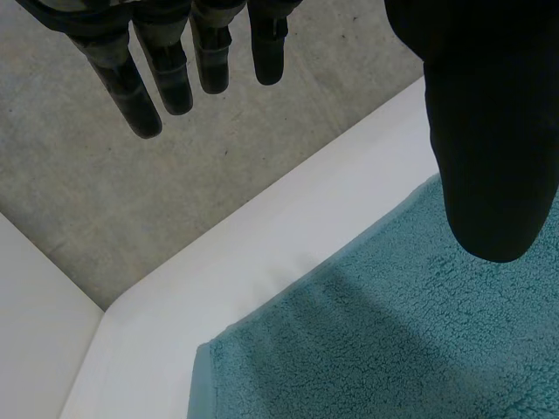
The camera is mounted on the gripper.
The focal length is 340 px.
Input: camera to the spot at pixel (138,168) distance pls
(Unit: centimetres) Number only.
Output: 60.3
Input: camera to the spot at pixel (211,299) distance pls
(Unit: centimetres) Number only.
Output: 42.2
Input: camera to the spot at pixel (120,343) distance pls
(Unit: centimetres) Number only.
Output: 45.7
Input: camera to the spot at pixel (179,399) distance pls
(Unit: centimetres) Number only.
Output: 29.7
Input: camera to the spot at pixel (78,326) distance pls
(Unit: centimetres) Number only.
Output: 53.1
